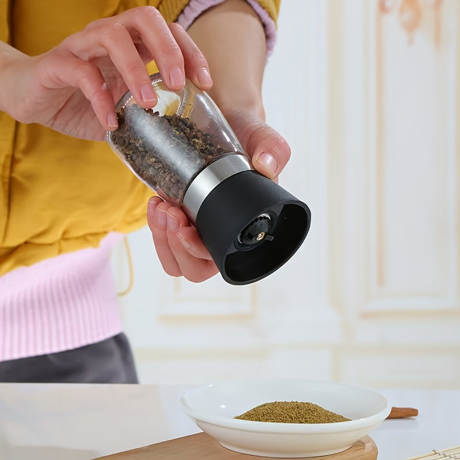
If you stretched a string from the stainless steel band at pixel (212, 181) straight to the pepper grinder at pixel (210, 180), how long would it be in centimeters? 0.1 centimeters
Teleop here, how wide is the black grinder cap so I can set the jaws in centimeters? 5.6 centimeters
Report the longest visible dimension of the stainless steel band. [centimeters] 4.4 centimeters
